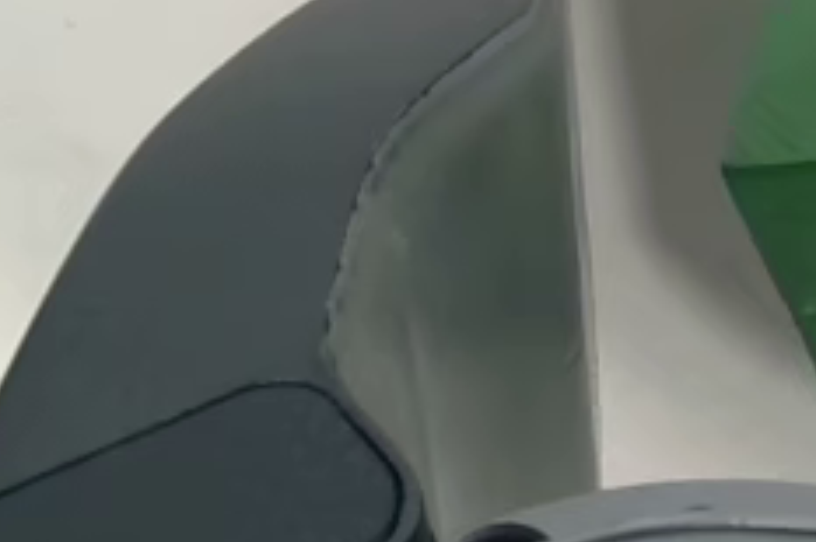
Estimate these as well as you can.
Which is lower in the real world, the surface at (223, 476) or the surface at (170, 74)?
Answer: It's the surface at (170, 74).
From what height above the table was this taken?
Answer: It's 0.123 meters up.
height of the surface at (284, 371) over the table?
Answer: It's 0.085 meters up.
